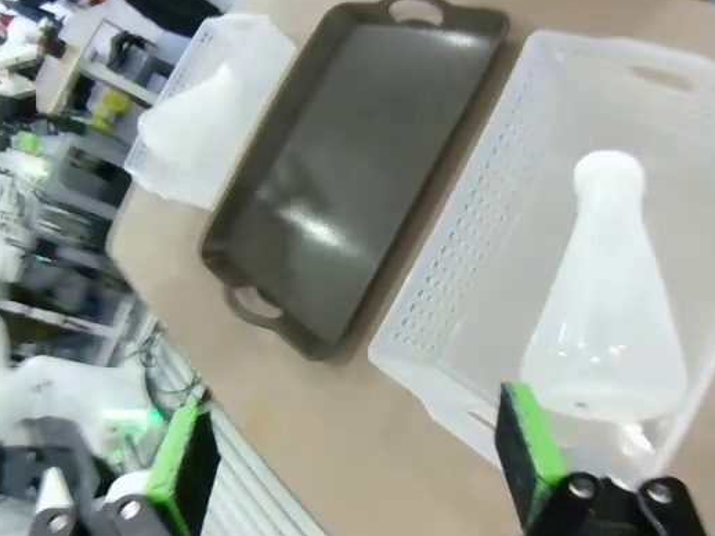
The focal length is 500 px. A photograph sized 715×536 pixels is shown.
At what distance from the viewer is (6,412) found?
655 millimetres

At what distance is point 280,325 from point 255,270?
0.10m

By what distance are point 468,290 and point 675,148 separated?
0.20 meters

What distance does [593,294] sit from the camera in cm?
27.9

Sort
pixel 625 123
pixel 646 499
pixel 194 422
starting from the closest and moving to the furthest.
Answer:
pixel 646 499, pixel 194 422, pixel 625 123

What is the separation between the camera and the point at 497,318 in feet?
1.26

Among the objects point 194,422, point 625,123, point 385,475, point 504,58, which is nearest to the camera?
point 194,422

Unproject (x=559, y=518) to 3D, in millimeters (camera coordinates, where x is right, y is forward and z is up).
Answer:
(42, 90, -52)

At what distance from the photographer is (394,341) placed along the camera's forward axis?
0.37m

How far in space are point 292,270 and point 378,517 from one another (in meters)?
0.27

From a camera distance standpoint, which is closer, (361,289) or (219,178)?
(361,289)

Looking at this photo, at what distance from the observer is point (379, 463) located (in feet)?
1.36

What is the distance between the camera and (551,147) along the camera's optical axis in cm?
39.4

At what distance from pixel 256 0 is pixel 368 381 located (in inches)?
28.48

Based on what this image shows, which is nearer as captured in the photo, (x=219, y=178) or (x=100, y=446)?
(x=219, y=178)

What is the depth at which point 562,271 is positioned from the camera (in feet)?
0.99

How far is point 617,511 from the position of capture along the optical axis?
0.09m

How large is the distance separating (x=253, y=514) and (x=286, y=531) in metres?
0.07

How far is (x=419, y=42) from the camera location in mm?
526

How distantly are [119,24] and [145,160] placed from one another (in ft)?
13.15

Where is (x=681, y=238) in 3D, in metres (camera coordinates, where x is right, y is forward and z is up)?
(0.233, 0.310, 0.024)

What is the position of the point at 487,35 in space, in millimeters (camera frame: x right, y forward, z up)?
(133, 466, 239)

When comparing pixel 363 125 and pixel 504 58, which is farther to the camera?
pixel 363 125
